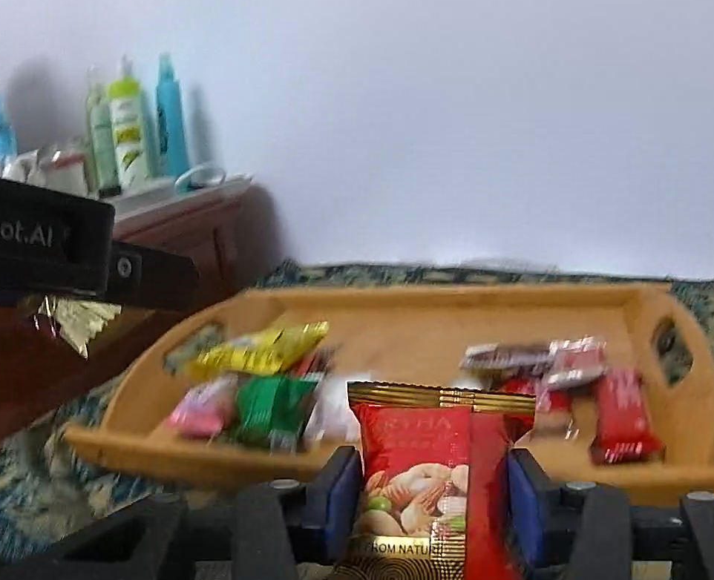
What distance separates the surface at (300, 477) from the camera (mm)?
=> 249 millimetres.
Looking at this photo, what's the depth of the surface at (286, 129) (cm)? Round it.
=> 74 centimetres.
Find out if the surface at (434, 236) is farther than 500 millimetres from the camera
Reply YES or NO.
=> YES.
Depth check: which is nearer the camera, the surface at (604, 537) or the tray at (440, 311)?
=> The surface at (604, 537).
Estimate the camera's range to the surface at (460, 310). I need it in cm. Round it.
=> 46 centimetres.
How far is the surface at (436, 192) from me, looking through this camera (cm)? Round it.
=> 68 centimetres.
